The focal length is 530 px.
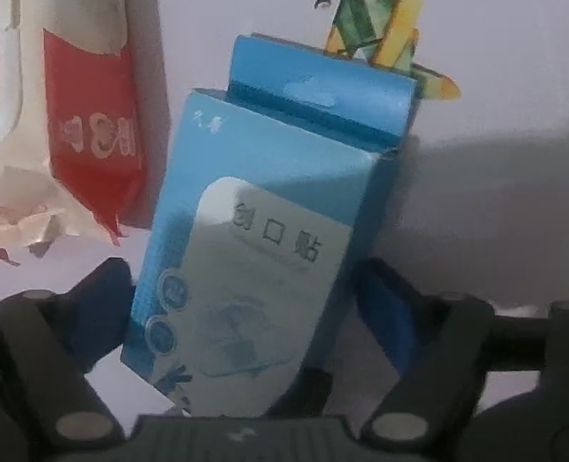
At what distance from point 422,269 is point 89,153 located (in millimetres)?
119

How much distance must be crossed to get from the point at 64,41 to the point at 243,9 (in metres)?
0.07

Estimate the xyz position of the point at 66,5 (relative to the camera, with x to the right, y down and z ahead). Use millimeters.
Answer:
(-80, -81, 173)

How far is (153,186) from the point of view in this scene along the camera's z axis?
0.663 ft

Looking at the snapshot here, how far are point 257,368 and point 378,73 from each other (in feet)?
0.29

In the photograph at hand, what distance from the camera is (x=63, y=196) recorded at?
0.18 metres

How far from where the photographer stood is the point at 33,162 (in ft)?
0.57

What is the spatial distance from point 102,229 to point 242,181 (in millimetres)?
81

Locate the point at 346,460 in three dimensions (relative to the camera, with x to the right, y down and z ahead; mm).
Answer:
(7, 27, 58)

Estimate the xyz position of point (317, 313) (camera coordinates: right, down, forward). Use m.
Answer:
(0.008, 0.020, 0.131)

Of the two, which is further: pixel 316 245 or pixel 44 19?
pixel 44 19

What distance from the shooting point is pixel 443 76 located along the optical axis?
147 mm

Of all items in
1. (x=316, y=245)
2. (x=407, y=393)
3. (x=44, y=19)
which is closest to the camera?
(x=407, y=393)

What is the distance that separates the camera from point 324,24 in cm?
16.4

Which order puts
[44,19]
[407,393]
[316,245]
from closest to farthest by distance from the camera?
[407,393]
[316,245]
[44,19]

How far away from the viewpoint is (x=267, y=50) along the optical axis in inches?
6.46

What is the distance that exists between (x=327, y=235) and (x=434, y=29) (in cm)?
7.1

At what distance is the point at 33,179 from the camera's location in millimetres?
179

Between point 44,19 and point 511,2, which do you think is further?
point 44,19

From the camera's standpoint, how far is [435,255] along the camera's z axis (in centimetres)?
15.4

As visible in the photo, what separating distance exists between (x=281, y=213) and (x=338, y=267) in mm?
20

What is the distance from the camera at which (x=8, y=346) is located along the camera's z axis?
0.247ft
